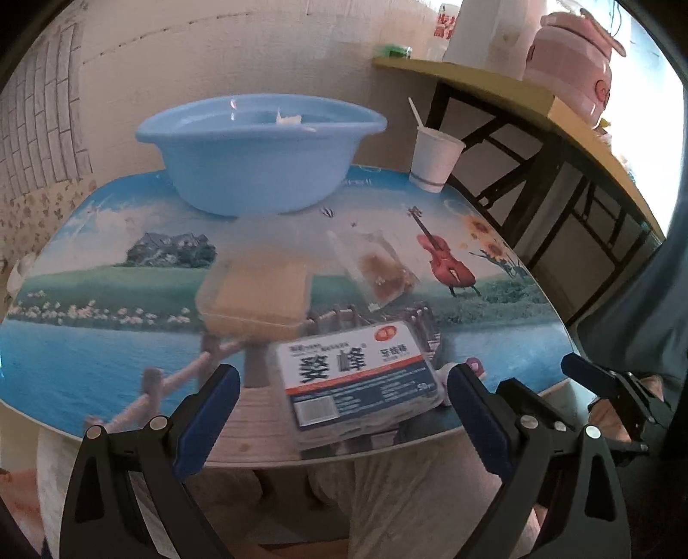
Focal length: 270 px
Tell me if point (327,306) is beyond 0.36 meters from the camera. Reply YES or NO.

NO.

Tell me if point (343,336) is beyond 0.095 meters from the camera. Reply YES or NO.

YES.

Tell me if point (309,194) is beyond 0.1 meters from the camera. Reply YES or NO.

YES.

